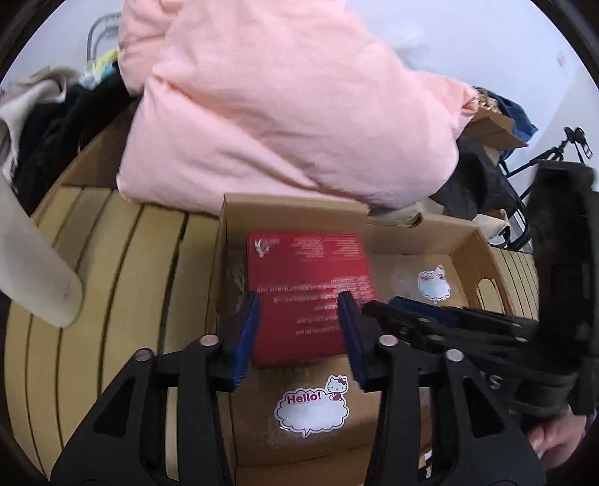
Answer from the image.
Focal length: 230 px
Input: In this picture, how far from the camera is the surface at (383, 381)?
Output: 2.4 inches
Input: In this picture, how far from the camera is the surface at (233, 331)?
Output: 3.1 inches
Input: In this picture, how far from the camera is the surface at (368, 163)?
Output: 7.0 inches
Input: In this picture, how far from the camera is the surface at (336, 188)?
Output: 7.7 inches
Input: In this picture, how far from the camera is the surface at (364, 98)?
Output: 5.7 inches
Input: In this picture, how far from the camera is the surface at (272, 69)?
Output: 4.9 inches
